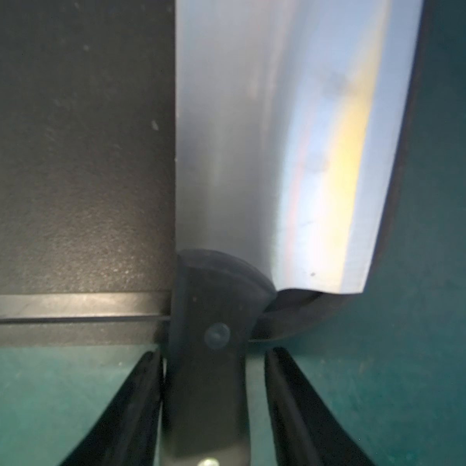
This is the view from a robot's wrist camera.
Question: How far forward, along the gripper's axis, is the blade at pixel column 294, row 72 from the tips of the jaws?
[a] 4 cm
[b] 2 cm
Answer: b

Question: The blade at pixel column 294, row 72 sits on which side of the fingers, left or right?
[a] right
[b] left
Answer: a

Question: Do the fingers need to come up or go down in the wrist cam's view to aim at the blade at pixel column 294, row 72?
[a] up
[b] down
Answer: a

